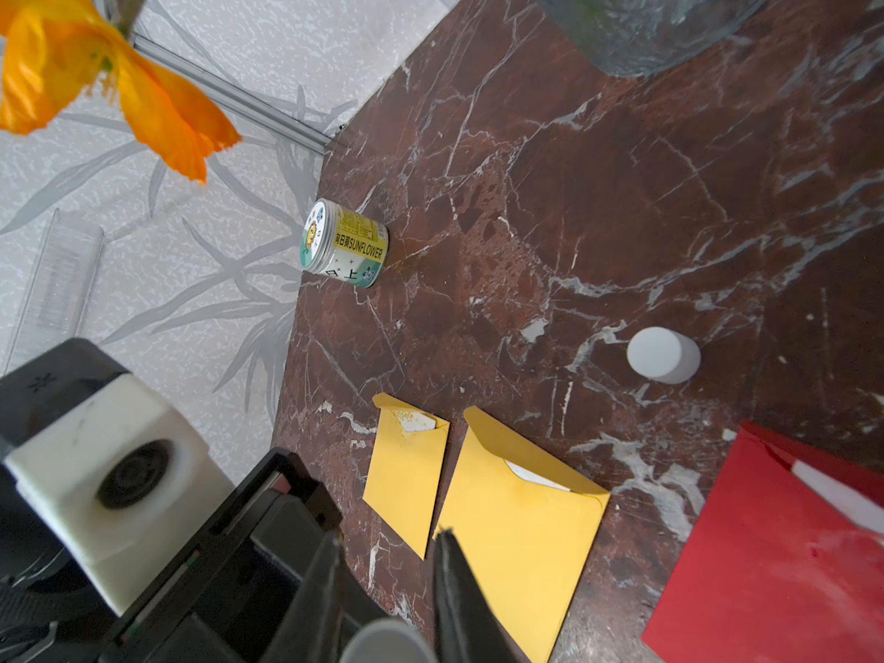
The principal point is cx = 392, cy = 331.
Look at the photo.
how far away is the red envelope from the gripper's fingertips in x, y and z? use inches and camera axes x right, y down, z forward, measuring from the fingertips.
(6.1, 1.6, 1.9)
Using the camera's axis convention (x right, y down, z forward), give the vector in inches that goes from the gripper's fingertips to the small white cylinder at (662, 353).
(5.2, -1.7, 3.3)
